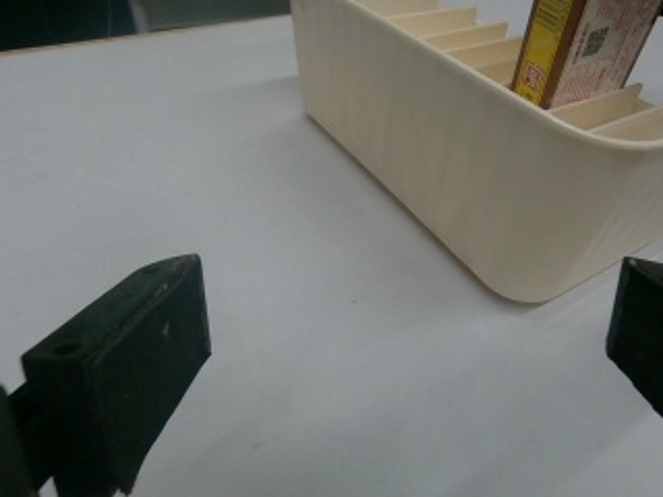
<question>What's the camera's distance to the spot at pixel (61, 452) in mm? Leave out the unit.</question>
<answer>65</answer>
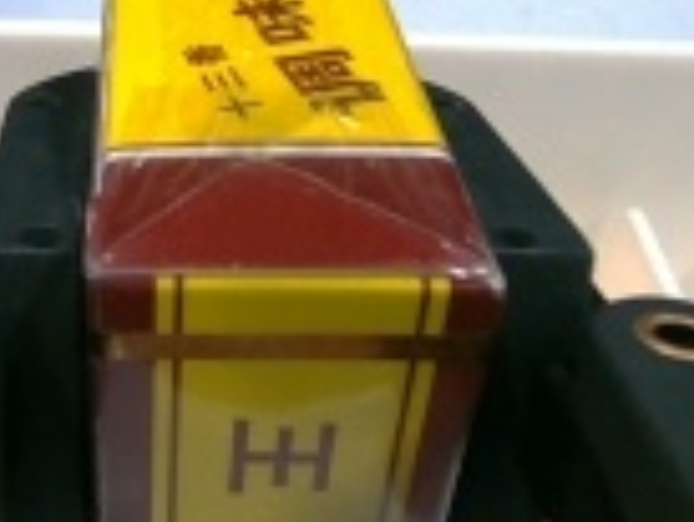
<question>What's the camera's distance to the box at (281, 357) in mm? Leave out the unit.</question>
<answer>75</answer>
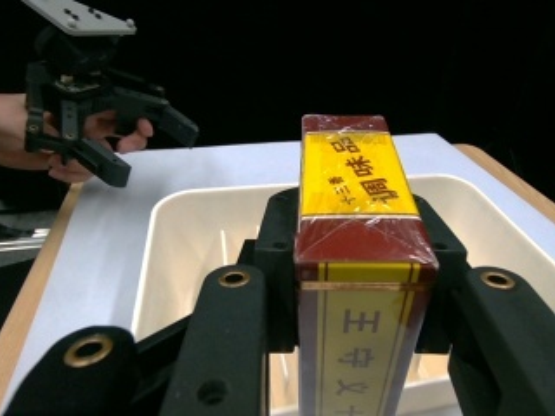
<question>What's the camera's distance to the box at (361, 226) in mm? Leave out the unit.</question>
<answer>76</answer>
